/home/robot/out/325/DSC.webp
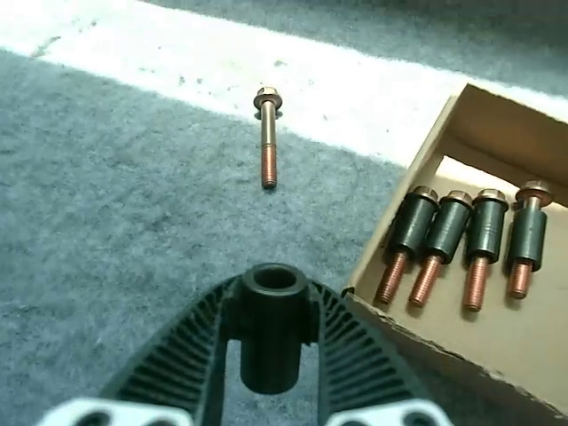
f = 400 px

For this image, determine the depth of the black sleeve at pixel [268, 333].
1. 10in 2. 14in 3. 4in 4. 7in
3. 4in
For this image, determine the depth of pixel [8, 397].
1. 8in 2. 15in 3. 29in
1. 8in
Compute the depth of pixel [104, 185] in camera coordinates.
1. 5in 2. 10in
2. 10in
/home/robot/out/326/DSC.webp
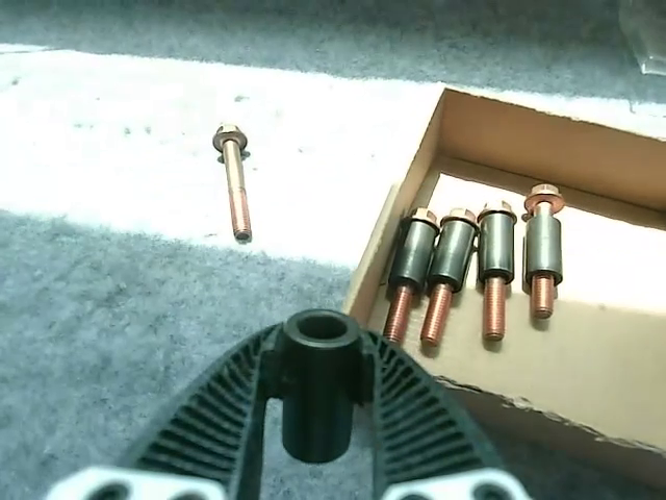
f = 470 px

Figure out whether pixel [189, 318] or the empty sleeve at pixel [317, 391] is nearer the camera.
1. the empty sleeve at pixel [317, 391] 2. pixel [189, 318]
1. the empty sleeve at pixel [317, 391]
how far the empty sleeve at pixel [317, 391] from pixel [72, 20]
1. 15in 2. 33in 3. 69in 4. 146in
1. 15in
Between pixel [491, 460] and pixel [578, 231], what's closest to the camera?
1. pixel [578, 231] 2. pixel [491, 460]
2. pixel [491, 460]
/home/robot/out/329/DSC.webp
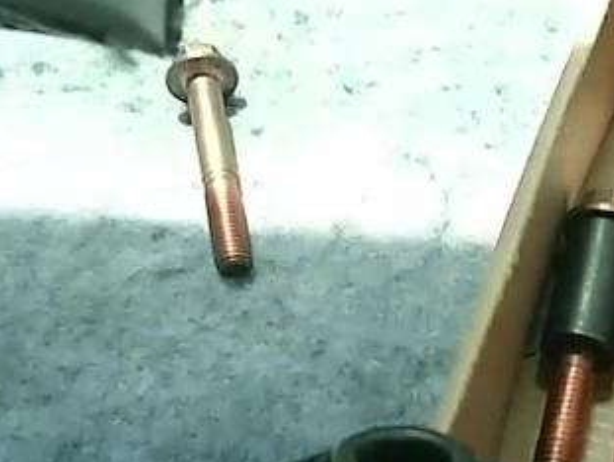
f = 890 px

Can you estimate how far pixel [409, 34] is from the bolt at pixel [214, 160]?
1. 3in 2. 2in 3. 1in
1. 3in
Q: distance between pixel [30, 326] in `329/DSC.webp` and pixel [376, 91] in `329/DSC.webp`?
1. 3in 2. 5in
2. 5in
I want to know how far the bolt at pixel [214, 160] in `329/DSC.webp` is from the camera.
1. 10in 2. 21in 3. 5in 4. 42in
1. 10in
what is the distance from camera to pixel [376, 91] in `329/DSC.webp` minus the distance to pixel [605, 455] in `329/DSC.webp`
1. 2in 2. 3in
2. 3in
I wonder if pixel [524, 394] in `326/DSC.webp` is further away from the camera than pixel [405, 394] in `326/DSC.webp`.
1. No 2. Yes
2. Yes
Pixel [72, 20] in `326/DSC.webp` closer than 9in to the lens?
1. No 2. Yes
1. No
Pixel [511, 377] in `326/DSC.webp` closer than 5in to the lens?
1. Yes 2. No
2. No
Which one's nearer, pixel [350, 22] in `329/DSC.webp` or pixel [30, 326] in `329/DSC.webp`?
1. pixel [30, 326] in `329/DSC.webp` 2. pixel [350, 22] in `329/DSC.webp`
1. pixel [30, 326] in `329/DSC.webp`
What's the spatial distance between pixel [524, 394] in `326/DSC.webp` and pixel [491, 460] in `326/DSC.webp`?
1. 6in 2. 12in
1. 6in
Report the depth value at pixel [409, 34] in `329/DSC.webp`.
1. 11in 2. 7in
1. 11in
